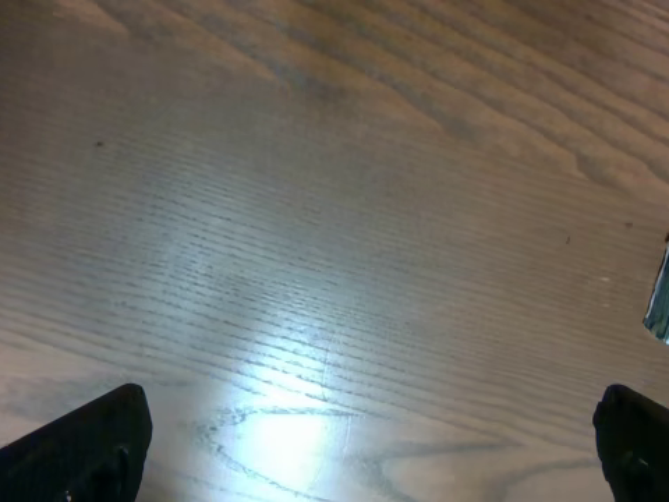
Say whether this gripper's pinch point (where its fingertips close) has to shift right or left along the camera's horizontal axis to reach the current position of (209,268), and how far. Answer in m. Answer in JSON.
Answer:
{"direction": "left", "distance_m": 0.076}

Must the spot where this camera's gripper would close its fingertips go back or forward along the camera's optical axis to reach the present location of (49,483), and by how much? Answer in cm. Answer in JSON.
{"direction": "back", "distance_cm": 2.4}

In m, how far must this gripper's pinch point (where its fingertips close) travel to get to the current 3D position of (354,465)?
0.238

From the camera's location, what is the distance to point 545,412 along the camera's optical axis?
29.7 centimetres

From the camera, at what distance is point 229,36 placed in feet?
0.740

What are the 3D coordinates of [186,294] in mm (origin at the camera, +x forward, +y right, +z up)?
(266, -84, -25)

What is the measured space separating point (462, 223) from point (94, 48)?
20.9 cm

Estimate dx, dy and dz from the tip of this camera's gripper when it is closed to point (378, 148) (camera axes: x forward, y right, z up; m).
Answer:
(0.148, 0.018, 0.089)

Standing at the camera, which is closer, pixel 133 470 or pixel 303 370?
pixel 133 470

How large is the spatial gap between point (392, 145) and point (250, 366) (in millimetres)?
156

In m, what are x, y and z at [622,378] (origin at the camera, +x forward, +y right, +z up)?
(0.290, 0.195, -0.086)

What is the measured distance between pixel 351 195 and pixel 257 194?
0.169 ft

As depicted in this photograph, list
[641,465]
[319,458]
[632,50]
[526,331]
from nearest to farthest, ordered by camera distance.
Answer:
[641,465], [632,50], [526,331], [319,458]

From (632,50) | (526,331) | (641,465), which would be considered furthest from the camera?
(526,331)

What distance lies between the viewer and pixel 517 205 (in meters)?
0.253

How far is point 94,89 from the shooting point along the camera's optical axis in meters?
0.232

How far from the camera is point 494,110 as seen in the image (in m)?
0.237

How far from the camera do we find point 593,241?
0.261 metres

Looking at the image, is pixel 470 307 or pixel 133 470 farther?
pixel 470 307

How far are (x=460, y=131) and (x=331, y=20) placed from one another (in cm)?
8.7

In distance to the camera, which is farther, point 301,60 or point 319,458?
point 319,458

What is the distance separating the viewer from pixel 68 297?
26.5cm

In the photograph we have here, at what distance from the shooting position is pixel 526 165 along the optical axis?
0.246 metres

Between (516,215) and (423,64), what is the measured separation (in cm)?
9.9

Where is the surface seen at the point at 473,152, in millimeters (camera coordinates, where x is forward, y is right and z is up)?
(244, 77, 54)

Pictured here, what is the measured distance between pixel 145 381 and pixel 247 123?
167 mm

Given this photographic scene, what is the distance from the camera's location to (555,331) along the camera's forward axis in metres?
0.278
